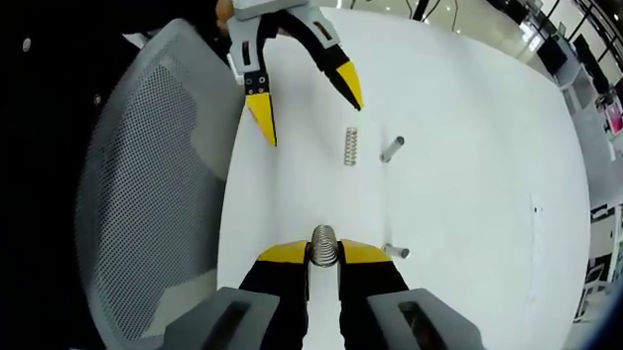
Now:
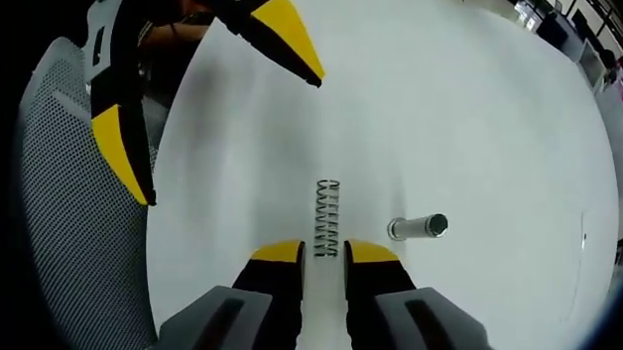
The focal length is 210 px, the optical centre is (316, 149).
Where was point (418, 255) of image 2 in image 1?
[395, 172]
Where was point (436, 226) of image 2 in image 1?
[399, 141]
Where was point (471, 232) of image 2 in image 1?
[426, 168]
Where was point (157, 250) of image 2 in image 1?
[241, 168]
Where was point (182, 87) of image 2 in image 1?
hidden
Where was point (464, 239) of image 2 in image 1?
[422, 171]
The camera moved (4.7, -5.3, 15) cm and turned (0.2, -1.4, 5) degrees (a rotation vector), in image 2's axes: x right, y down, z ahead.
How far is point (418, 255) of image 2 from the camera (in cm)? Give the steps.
Same point in image 1: (395, 172)
Lens distortion: too large to triangulate
Depth ≈ 12.4 cm
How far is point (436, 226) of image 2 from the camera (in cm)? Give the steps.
Same point in image 1: (399, 141)
Lens distortion: too large to triangulate
Depth ≈ 8.0 cm
